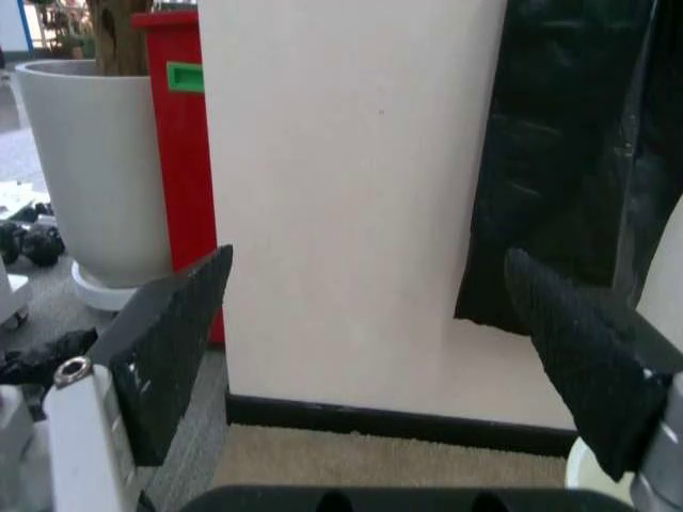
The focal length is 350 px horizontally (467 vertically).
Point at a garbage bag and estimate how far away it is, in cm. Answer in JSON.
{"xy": [560, 191], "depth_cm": 47.6}
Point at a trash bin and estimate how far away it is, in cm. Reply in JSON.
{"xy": [174, 48], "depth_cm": 61.9}
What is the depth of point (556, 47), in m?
0.434
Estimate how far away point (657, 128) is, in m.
0.468
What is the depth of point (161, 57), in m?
0.627
